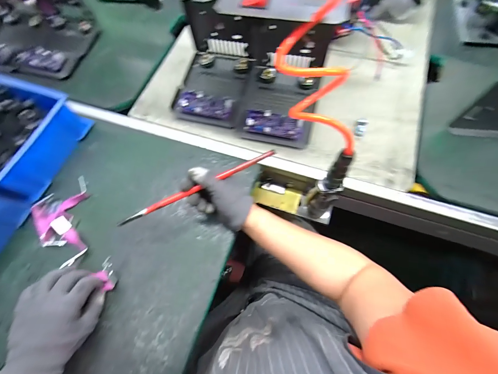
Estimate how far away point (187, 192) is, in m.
0.36
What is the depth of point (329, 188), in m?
0.38
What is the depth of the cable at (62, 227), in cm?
42.0
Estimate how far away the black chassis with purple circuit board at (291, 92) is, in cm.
46.9
